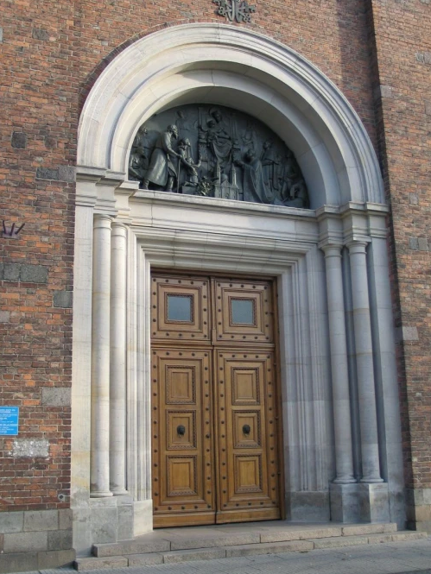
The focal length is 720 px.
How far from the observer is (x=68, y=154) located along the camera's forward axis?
8.23 meters

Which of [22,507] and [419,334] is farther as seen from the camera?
[419,334]

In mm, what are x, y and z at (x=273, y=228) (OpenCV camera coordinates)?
(813, -825, 10145)

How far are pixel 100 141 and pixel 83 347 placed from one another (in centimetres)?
257

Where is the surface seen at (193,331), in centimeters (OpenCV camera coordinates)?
(-29, 60, 972)

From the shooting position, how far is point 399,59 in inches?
421

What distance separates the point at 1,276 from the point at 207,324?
310 cm

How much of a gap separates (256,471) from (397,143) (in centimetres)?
502

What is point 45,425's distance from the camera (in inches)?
297

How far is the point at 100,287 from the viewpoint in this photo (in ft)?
27.8

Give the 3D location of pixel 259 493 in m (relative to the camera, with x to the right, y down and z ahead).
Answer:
(0.59, 2.76, 9.69)

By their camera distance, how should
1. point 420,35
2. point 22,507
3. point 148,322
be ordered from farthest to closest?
point 420,35
point 148,322
point 22,507

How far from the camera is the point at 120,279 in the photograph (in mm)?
8785

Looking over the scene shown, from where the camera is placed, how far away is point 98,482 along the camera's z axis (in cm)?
797

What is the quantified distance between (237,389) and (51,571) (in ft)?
11.9

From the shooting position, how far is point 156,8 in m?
9.55

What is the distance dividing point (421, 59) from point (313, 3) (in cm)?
184

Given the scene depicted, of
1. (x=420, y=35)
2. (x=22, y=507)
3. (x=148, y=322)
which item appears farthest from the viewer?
(x=420, y=35)

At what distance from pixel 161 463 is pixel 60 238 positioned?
3.17m

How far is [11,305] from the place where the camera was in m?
7.66

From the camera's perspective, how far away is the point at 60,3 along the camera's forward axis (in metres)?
8.58

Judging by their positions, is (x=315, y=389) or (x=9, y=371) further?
(x=315, y=389)
